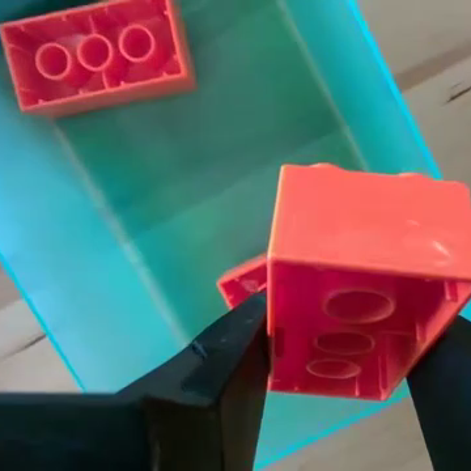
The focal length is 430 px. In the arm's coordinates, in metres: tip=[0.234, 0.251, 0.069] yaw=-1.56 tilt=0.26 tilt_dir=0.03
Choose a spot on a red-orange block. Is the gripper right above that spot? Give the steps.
Red-orange block: at (369, 283)
Where the gripper would land: (339, 313)
Error right in the picture: about 0.001 m
Error up in the picture: about 0.016 m
Picture right, in the arm's axes = (cos(yaw), sin(yaw)) = (cos(-1.56), sin(-1.56)) = (0.011, -1.000)
Picture up, in the arm's axes = (-sin(yaw), cos(yaw)) = (1.000, 0.011)
Move = error right * picture right + error up * picture up = 0.001 * (0.011, -1.000) + 0.016 * (1.000, 0.011) = (0.016, -0.001) m
New position = tip + move = (0.234, 0.251) + (0.016, -0.001) = (0.250, 0.250) m
Distance to move = sqrt(0.016^2 + (-0.001)^2) = 0.016 m
Lined up (within 0.02 m)? 0.016 < 0.02, so yes
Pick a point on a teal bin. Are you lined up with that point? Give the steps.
Teal bin: at (206, 156)
Where the gripper would land: (339, 313)
Error right in the picture: about -0.051 m
Error up in the picture: about 0.049 m
Picture right, in the arm's axes = (cos(yaw), sin(yaw)) = (cos(-1.56), sin(-1.56)) = (0.011, -1.000)
Picture up, in the arm's axes = (-sin(yaw), cos(yaw)) = (1.000, 0.011)
Move = error right * picture right + error up * picture up = -0.051 * (0.011, -1.000) + 0.049 * (1.000, 0.011) = (0.048, 0.052) m
New position = tip + move = (0.234, 0.251) + (0.048, 0.052) = (0.282, 0.303) m
Distance to move = sqrt(0.048^2 + 0.052^2) = 0.071 m
Lined up (within 0.02 m)? 0.071 >= 0.02, so no
